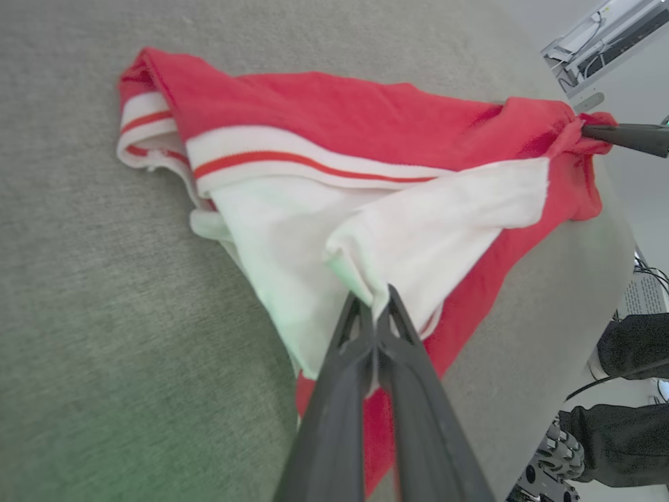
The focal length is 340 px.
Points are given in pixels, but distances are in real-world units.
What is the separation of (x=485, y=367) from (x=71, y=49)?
0.868ft

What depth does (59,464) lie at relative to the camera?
10.7 cm

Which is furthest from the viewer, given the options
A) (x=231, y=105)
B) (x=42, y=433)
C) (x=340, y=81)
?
(x=340, y=81)

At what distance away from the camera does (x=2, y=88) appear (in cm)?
13.1

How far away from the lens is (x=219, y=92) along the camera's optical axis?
0.481 ft

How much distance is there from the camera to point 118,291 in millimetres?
125

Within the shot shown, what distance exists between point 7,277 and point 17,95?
0.227 ft

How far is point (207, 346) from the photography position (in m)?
0.132

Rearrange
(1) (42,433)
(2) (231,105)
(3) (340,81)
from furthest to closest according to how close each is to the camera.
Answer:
(3) (340,81), (2) (231,105), (1) (42,433)

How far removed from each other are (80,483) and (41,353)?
0.040 m

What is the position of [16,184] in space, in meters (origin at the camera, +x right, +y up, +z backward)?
(-0.107, 0.023, -0.123)

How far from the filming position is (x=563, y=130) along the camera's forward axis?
0.330 m

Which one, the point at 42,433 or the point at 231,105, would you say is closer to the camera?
the point at 42,433

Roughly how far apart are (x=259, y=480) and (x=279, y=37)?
0.714 feet

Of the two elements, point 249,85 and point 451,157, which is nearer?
point 249,85

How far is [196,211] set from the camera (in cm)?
14.1

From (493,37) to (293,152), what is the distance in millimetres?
349

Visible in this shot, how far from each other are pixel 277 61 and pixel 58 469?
19.4 cm

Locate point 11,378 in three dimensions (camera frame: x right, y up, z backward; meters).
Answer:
(-0.095, -0.037, -0.108)

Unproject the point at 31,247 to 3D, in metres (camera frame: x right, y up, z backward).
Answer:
(-0.098, 0.001, -0.119)

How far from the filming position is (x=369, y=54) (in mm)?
233

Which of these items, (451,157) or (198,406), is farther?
(451,157)

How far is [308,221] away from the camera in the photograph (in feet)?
0.476
